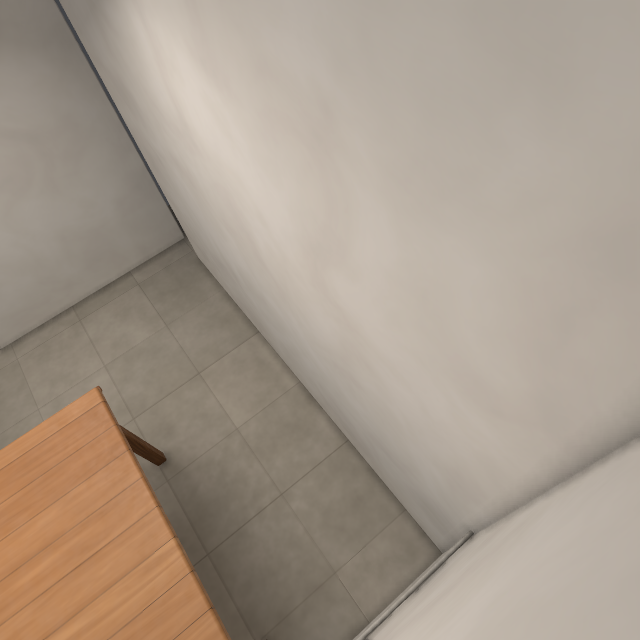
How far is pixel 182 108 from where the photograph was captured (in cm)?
118.1

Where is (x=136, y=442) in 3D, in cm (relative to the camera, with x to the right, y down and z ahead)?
(-83.3, 55.6, 203.6)

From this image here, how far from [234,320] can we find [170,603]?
162.8cm

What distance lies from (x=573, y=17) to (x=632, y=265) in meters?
0.191

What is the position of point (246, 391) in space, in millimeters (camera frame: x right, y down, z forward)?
(-406, 395, 2476)

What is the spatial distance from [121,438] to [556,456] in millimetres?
1464

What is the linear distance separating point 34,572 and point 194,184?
1394 mm

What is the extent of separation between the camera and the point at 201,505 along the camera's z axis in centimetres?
218.9

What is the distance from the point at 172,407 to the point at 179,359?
0.295m

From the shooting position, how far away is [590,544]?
0.279 metres

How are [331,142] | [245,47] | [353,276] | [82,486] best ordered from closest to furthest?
[331,142], [245,47], [353,276], [82,486]

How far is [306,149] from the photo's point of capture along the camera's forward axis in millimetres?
725

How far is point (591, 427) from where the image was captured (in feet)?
1.763

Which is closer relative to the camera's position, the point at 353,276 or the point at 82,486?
the point at 353,276

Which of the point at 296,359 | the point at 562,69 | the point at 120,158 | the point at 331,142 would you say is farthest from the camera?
the point at 120,158

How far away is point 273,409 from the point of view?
240.4 centimetres

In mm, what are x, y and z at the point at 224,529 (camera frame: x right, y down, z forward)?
(-452, 991, 2121)

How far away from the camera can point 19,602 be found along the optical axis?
1.385 m

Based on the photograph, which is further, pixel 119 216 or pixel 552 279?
pixel 119 216

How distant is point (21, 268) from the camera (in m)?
2.546

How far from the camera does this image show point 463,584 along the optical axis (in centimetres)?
58.6

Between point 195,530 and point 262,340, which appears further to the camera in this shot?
point 262,340

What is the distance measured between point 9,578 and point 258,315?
138.5 centimetres
